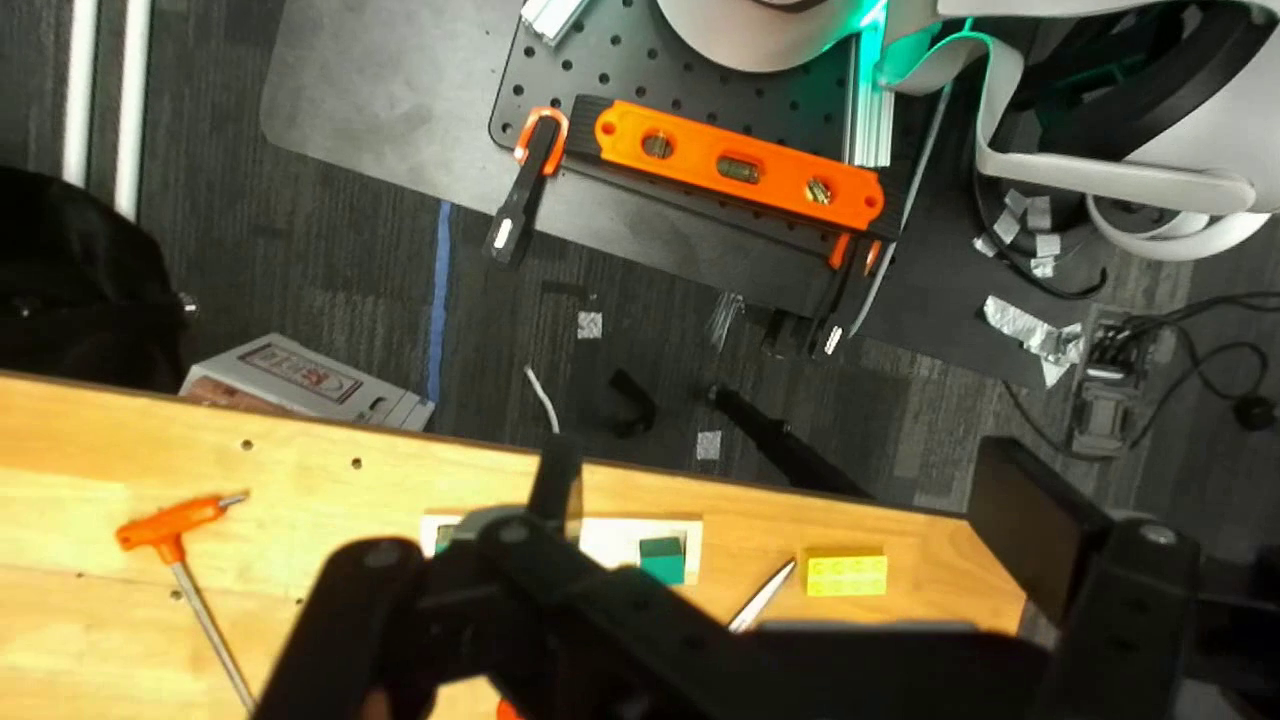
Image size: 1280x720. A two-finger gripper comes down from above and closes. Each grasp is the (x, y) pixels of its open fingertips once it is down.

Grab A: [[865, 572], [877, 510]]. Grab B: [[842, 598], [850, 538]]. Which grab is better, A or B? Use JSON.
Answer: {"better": "B", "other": "finger_hits_object"}

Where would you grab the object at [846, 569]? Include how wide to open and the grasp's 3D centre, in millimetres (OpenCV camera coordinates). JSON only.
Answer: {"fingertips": [[834, 599], [844, 538]], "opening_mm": 52, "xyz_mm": [158, 165, 590]}

